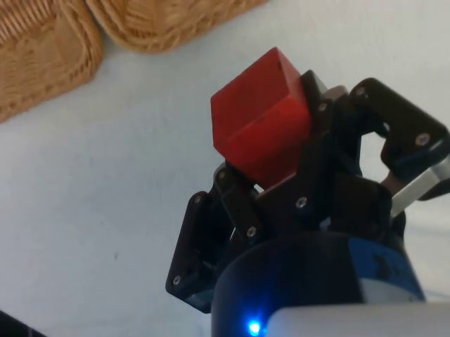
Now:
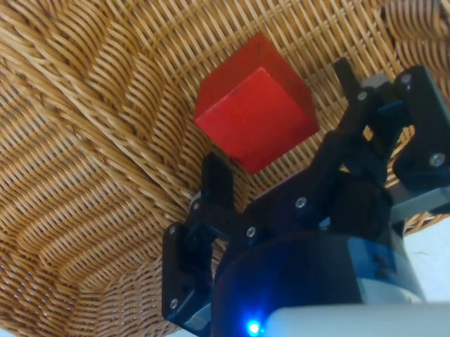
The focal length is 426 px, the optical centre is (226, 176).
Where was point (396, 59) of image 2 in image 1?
out of view
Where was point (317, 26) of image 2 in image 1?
out of view
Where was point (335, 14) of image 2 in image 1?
out of view
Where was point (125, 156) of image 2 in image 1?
out of view
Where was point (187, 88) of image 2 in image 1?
out of view
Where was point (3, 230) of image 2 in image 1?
out of view
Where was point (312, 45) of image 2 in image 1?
out of view
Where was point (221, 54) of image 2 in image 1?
out of view
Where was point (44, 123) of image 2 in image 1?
out of view
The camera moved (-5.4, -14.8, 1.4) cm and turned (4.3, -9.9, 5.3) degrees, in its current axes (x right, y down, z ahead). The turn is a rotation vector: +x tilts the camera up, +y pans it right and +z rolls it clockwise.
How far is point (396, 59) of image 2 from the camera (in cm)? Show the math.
Same point in image 1: out of view, so can't triangulate
Estimated depth ≈ 27.2 cm
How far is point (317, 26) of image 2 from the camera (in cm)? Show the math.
Same point in image 1: out of view, so can't triangulate
Estimated depth ≈ 25.8 cm
